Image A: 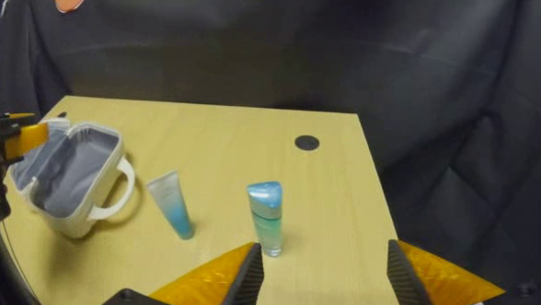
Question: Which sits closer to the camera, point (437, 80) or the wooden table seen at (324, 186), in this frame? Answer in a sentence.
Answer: The closer one is the wooden table seen at (324, 186).

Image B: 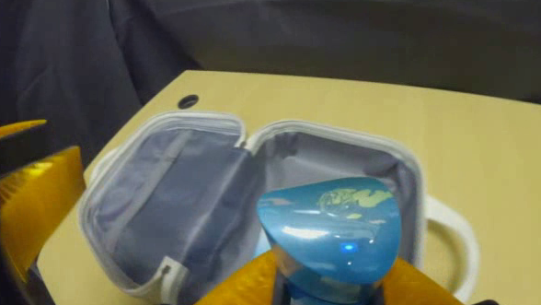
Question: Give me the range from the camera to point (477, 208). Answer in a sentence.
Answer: Its depth is about 32.2 centimeters.

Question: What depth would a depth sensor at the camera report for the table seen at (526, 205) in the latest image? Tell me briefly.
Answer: Maybe 29.5 centimeters.

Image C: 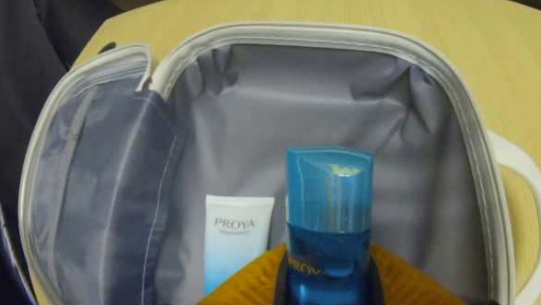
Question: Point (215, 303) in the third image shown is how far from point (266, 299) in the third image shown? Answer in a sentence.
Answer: It's about 1.9 centimeters.

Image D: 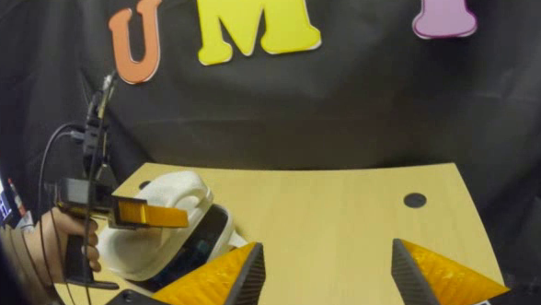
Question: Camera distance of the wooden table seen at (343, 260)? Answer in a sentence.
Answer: Its depth is about 56.5 centimeters.

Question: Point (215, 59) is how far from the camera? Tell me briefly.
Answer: 80.6 centimeters from the camera.

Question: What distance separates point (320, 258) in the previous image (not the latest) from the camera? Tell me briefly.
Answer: 10.8 centimeters, roughly.

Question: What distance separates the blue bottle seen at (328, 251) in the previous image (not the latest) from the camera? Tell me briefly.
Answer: About 10.7 centimeters from the camera.

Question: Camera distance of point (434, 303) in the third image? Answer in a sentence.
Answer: It's 8.0 centimeters away.

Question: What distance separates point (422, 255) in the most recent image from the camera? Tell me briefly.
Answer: Close to 12.2 centimeters.

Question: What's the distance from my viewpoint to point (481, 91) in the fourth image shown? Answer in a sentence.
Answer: I'd say 60.7 centimeters.

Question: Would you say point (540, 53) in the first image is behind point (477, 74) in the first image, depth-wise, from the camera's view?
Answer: No.

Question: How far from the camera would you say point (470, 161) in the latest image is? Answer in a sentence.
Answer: Point (470, 161) in the latest image sits about 71.2 centimeters away.

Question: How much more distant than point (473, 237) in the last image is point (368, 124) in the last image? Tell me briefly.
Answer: About 25.4 centimeters.

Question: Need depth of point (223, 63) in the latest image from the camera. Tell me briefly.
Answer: 80.5 centimeters.

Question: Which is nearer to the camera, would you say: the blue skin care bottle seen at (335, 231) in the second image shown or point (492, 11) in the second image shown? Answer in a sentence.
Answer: That would be the blue skin care bottle seen at (335, 231) in the second image shown.

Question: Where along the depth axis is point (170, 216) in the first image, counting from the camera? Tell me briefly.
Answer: About 40.2 centimeters from the camera.

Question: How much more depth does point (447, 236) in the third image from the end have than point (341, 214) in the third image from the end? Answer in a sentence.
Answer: It's 21.9 centimeters deeper.

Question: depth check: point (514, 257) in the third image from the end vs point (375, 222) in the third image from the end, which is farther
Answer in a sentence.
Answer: Point (514, 257) in the third image from the end is further.

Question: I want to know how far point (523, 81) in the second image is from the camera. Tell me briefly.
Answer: Approximately 47.8 centimeters.

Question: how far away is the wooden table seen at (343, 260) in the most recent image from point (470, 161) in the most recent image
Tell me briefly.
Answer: roughly 48.9 centimeters

